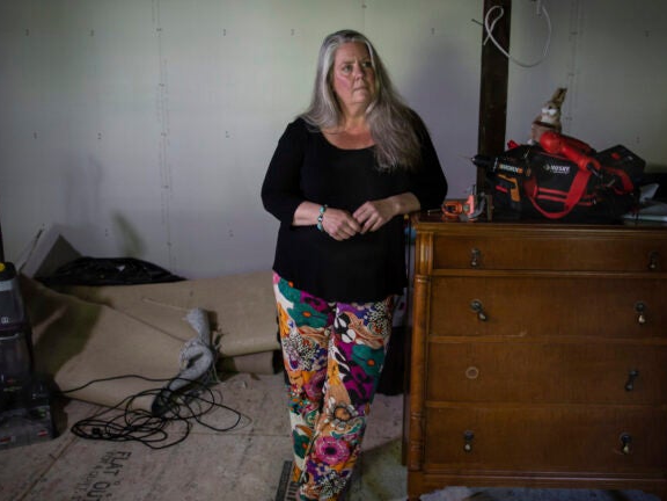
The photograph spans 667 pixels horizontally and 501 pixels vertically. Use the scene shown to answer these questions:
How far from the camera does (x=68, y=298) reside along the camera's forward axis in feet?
10.4

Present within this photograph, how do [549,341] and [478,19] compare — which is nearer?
[549,341]

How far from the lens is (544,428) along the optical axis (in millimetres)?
1944

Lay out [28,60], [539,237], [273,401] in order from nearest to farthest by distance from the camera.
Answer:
[539,237]
[273,401]
[28,60]

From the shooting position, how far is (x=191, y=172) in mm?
3500

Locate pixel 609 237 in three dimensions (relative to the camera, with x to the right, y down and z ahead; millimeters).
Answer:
(753, -36, 1777)

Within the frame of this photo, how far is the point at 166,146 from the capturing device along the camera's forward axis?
11.4ft

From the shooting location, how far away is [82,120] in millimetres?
3464

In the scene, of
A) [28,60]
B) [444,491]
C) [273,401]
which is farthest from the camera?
[28,60]

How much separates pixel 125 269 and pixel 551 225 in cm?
239

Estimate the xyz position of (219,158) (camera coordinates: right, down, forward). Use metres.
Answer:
(-0.60, -0.49, 3.47)

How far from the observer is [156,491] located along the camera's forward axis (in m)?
2.24

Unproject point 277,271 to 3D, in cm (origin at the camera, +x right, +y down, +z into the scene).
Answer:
(-17, 6, 195)

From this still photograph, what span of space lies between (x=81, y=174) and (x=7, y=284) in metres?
1.10

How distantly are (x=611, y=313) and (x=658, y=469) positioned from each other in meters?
0.53

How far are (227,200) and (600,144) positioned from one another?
1969 millimetres

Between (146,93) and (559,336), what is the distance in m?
2.47

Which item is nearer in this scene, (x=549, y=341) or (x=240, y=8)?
(x=549, y=341)

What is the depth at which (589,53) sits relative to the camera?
3253 millimetres

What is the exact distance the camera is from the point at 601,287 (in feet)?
5.99

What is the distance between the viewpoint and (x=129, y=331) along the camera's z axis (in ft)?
10.1

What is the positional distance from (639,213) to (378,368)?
0.88 metres

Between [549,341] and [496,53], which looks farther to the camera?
[496,53]
